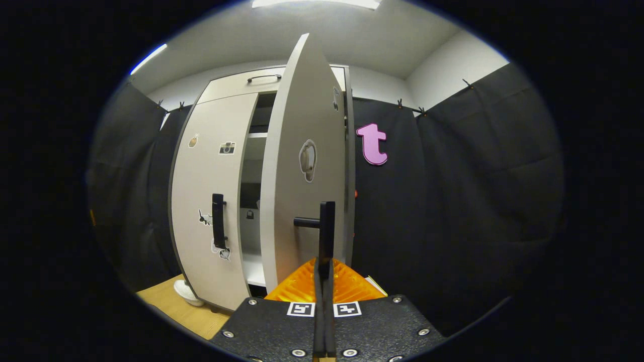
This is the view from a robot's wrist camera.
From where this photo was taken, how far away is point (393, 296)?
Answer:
6.5 cm
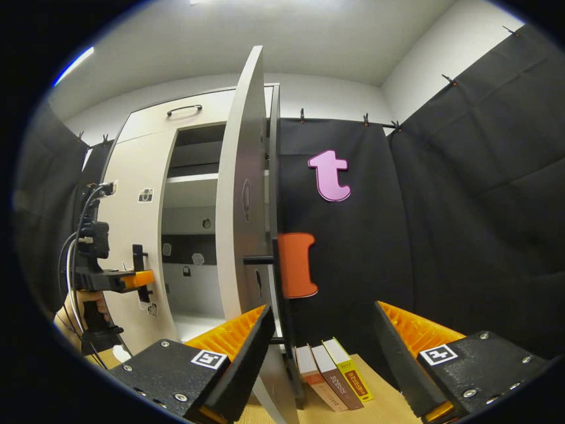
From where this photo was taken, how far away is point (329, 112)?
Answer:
187.7 cm
